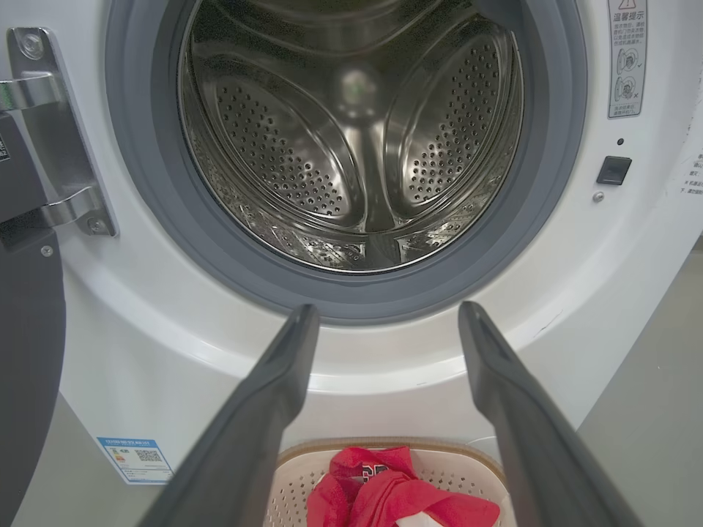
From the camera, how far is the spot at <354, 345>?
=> ~36.9 centimeters
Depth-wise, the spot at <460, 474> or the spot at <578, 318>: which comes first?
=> The spot at <578, 318>
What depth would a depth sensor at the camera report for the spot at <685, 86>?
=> ~20.9 centimeters
